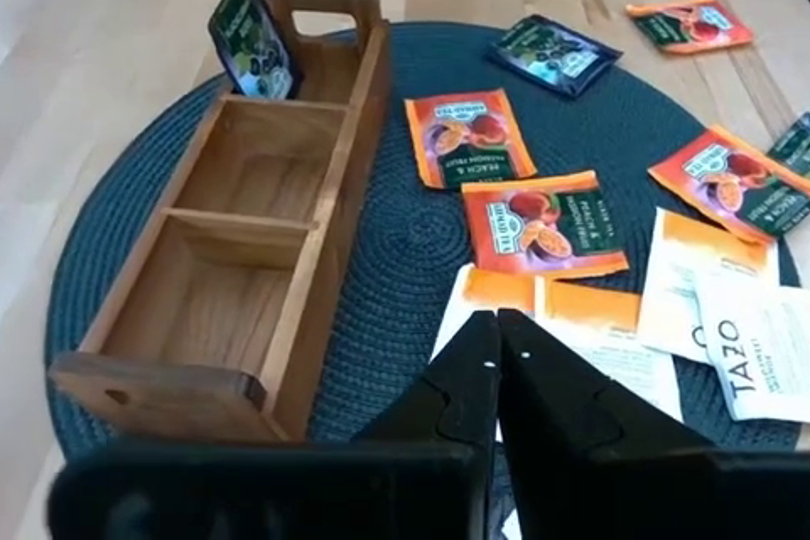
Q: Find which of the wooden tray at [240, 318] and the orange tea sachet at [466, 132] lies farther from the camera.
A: The orange tea sachet.
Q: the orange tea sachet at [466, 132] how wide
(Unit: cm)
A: 6.5 cm.
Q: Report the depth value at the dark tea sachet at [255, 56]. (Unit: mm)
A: 286 mm.
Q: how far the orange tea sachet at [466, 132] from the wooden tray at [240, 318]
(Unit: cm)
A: 16.9 cm.
